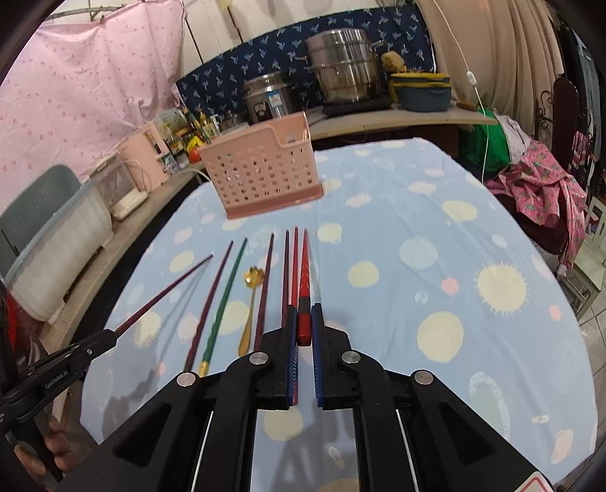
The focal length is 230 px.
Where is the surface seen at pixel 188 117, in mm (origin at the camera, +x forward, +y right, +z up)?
(1021, -643, 762)

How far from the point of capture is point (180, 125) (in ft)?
3.554

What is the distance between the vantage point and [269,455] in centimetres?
13.5

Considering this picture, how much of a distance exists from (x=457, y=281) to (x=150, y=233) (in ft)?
2.152

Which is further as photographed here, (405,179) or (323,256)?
(405,179)

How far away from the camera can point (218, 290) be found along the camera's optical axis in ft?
0.957

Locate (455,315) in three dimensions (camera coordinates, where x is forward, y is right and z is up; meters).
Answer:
(0.181, 0.140, -0.057)

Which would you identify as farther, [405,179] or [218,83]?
[218,83]

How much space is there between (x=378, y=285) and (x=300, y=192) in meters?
0.228

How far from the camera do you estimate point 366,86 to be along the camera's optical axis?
0.714 m

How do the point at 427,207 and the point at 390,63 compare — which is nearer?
the point at 427,207

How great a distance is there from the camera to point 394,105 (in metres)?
0.806

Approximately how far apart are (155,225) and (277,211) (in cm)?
38.9

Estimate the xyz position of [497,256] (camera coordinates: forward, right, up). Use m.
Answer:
(0.206, 0.225, -0.003)

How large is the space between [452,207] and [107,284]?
691 mm

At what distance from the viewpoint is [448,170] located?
363 millimetres

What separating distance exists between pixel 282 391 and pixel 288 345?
0.075 feet

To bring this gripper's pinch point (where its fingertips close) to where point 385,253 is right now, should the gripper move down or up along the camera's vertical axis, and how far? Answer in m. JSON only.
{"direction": "up", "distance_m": 0.037}

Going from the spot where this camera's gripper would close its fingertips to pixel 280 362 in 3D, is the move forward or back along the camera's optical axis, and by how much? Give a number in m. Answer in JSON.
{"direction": "back", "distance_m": 0.056}

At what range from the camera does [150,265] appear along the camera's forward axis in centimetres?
39.3

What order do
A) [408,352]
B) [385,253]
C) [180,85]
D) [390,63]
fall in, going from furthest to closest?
[180,85] → [390,63] → [385,253] → [408,352]

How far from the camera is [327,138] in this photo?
2.275 ft

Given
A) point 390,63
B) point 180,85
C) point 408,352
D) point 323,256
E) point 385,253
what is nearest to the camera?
point 408,352

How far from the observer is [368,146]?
20.96 inches

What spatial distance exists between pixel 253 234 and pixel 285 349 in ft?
0.981

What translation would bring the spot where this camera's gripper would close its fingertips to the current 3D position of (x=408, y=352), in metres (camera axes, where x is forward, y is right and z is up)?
(0.043, 0.087, -0.047)

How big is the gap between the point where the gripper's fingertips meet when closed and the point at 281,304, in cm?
12.6
